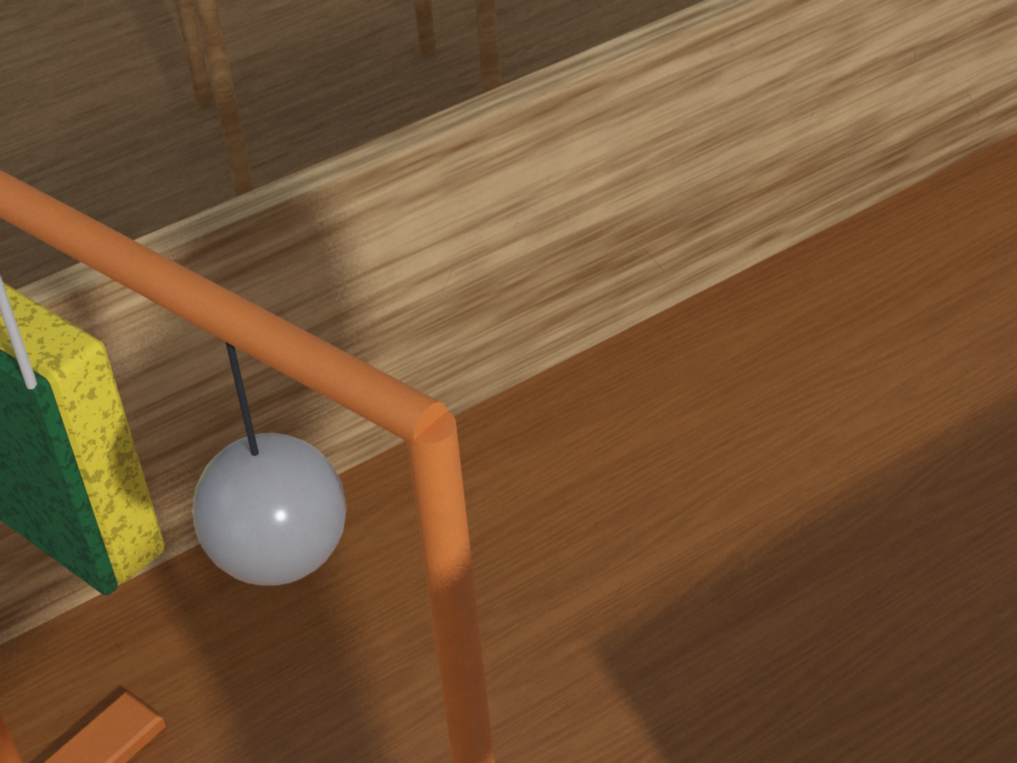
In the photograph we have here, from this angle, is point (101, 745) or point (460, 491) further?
point (101, 745)

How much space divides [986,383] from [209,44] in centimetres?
142.2

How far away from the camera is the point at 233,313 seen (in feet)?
1.356

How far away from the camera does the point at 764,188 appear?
1.132m

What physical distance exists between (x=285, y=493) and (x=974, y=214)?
2.822 feet

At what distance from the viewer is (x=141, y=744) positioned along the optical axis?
0.896m

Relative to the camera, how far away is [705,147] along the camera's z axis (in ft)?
3.525

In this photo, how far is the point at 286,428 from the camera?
99.6 cm

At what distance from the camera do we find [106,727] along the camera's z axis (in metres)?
0.896

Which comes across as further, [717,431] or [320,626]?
[717,431]

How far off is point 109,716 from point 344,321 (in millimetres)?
258

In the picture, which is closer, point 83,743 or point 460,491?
point 460,491

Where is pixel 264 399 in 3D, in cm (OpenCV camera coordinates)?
(-14.2, 1.1, 97.3)

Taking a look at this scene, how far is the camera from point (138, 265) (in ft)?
1.413

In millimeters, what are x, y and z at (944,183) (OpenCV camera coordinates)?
(321, -146, 1229)

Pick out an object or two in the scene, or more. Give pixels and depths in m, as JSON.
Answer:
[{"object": "sponge", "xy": [71, 453], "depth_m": 0.554}]

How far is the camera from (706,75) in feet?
3.404

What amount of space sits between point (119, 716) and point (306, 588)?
13.3 centimetres
